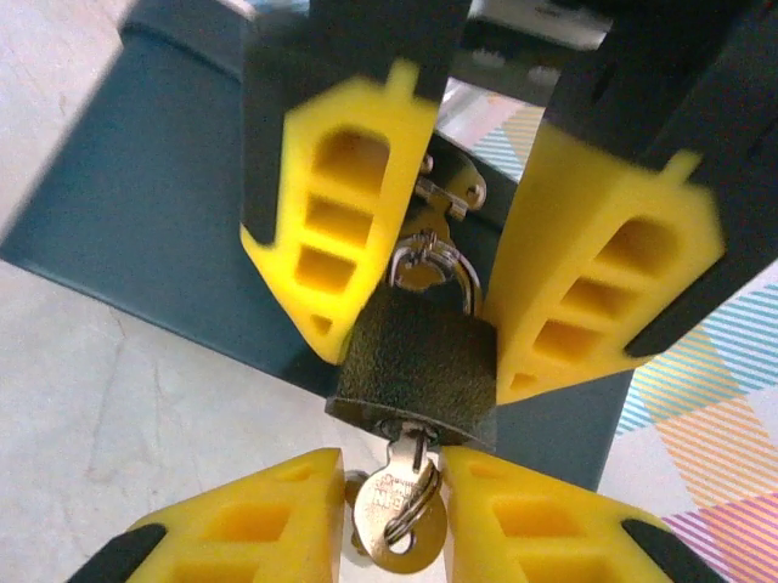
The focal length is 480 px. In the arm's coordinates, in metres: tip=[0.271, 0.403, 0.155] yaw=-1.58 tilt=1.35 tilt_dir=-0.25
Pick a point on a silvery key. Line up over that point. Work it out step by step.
Silvery key: at (395, 528)
Where the gripper would land: (390, 473)
Offset right in the image ~ -0.002 m
Offset up in the image ~ -0.011 m
Image right, in the arm's axes = (cos(yaw), sin(yaw)) = (cos(-1.58), sin(-1.58)) = (-0.009, -1.000)
Image up, in the arm's axes = (-sin(yaw), cos(yaw)) = (1.000, -0.009)
Move = offset right * image right + offset up * image up = -0.002 * (-0.009, -1.000) + (-0.011) * (1.000, -0.009) = (-0.011, 0.002) m
Goal = tip + move = (0.271, 0.403) + (-0.011, 0.002) = (0.260, 0.405) m
Length of the move = sqrt((-0.011)**2 + 0.002**2) = 0.011 m
Lined up before the move (within 0.02 m)? 0.011 < 0.02, so yes
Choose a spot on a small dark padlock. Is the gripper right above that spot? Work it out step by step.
Small dark padlock: at (418, 364)
Where the gripper would land: (390, 473)
Offset right in the image ~ -0.011 m, ignoring height (the point only appears right of the landing spot because of the viewpoint)
Offset up in the image ~ 0.012 m
Image right, in the arm's axes = (cos(yaw), sin(yaw)) = (cos(-1.58), sin(-1.58)) = (-0.009, -1.000)
Image up, in the arm's axes = (-sin(yaw), cos(yaw)) = (1.000, -0.009)
Move = offset right * image right + offset up * image up = -0.011 * (-0.009, -1.000) + 0.012 * (1.000, -0.009) = (0.012, 0.011) m
Goal = tip + move = (0.271, 0.403) + (0.012, 0.011) = (0.283, 0.414) m
Length of the move = sqrt(0.012**2 + 0.011**2) = 0.016 m
Lined up (within 0.02 m)? 0.016 < 0.02, so yes
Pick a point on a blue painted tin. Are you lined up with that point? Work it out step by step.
Blue painted tin: at (159, 219)
Where the gripper would land: (390, 473)
Offset right in the image ~ -0.055 m
Offset up in the image ~ 0.047 m
Image right, in the arm's axes = (cos(yaw), sin(yaw)) = (cos(-1.58), sin(-1.58)) = (-0.009, -1.000)
Image up, in the arm's axes = (-sin(yaw), cos(yaw)) = (1.000, -0.009)
Move = offset right * image right + offset up * image up = -0.055 * (-0.009, -1.000) + 0.047 * (1.000, -0.009) = (0.047, 0.055) m
Goal = tip + move = (0.271, 0.403) + (0.047, 0.055) = (0.318, 0.458) m
Length of the move = sqrt(0.047**2 + 0.055**2) = 0.072 m
Lined up (within 0.02 m)? 0.072 >= 0.02, so no
